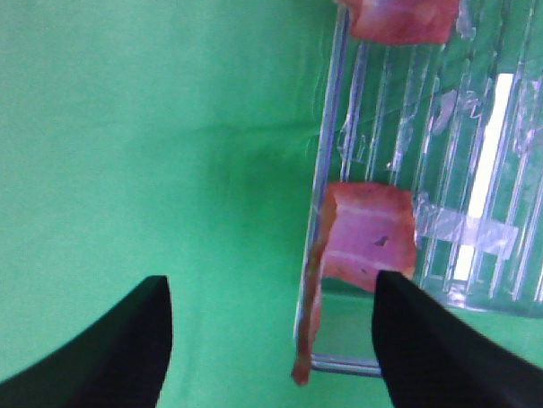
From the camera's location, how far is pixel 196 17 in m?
0.18

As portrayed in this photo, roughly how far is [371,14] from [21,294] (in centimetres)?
20.3

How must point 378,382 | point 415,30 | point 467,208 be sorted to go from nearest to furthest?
point 415,30 < point 467,208 < point 378,382

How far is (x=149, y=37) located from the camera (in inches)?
7.33

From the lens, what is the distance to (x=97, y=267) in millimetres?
212

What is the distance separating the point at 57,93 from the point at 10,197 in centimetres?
5.4

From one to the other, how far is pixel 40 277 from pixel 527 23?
0.798 ft

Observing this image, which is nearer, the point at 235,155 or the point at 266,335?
the point at 235,155

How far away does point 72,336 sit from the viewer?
22.1 cm

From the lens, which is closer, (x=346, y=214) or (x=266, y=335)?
(x=346, y=214)

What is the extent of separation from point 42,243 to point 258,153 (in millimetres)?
110

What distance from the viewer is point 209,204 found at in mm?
204

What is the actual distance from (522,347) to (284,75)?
0.569ft

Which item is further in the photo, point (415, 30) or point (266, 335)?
point (266, 335)

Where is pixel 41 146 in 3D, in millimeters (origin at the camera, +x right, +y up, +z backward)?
(-102, 26, -198)

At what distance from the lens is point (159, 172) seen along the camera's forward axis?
7.90 inches

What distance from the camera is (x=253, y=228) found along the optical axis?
20.7 centimetres

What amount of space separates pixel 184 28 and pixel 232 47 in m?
0.02

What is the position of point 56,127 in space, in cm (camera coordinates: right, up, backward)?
(-9.5, 3.4, -19.6)

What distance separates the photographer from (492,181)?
7.79 inches

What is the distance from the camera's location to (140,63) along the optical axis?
0.619 feet

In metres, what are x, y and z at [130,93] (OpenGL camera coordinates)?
(-0.061, 0.048, -0.192)

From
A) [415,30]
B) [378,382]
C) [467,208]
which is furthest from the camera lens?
[378,382]
